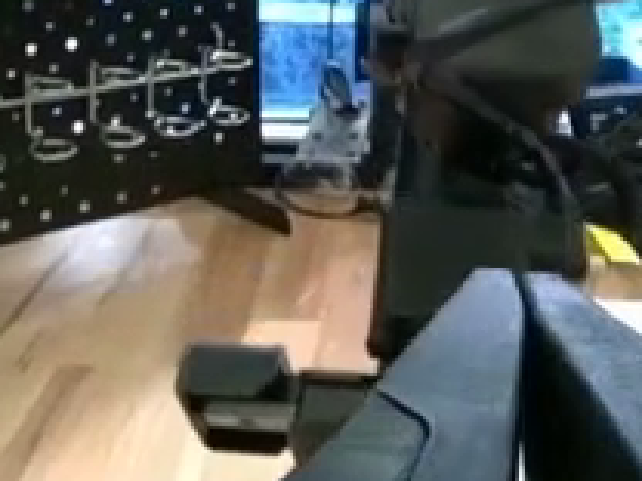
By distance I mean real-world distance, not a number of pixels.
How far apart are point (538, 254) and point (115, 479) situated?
0.204 metres

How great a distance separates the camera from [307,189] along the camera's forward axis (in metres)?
0.756

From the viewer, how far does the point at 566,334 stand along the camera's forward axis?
86mm

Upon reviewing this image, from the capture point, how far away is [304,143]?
79.2 centimetres

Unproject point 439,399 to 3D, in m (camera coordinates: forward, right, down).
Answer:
(0.075, 0.009, 0.012)

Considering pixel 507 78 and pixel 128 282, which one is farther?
pixel 128 282

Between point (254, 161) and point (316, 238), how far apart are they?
6.7 cm

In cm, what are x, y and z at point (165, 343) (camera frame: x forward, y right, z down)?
(53.7, -8.0, 5.2)

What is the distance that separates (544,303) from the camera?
94 millimetres

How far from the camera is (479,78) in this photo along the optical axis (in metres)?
0.304

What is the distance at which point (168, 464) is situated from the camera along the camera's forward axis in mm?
436

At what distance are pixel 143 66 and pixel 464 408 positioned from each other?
0.561 meters

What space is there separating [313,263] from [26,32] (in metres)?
0.218

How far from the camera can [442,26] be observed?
0.305m

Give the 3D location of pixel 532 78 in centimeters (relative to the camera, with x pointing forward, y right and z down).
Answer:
(30.3, 6.6, -5.0)

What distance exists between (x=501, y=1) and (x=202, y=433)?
0.174m

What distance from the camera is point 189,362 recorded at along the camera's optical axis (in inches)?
13.10

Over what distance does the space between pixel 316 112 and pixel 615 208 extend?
293 millimetres

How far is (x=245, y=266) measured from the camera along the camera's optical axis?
2.058 feet
